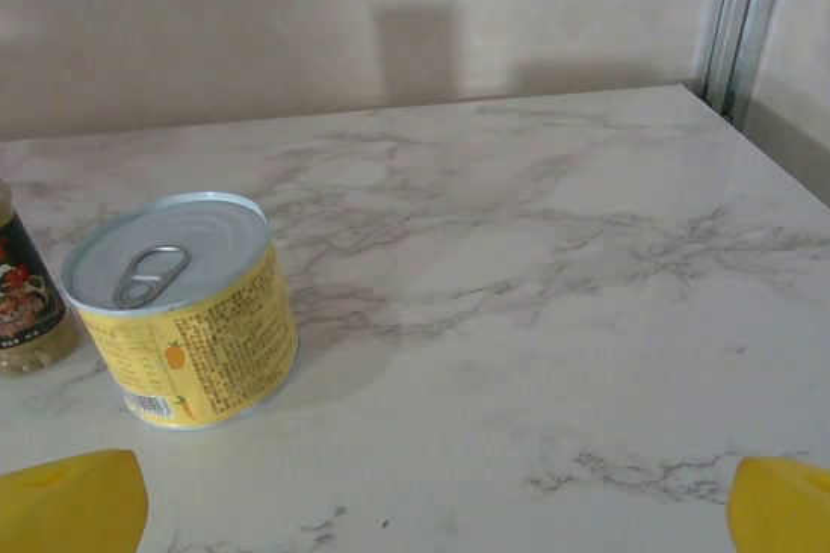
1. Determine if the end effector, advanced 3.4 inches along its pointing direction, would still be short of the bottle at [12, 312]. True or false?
True
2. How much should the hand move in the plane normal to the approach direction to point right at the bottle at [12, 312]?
To center the bottle at [12, 312] on the tool axis, the gripper moves 17.4 centimeters to the left and 4.9 centimeters down.
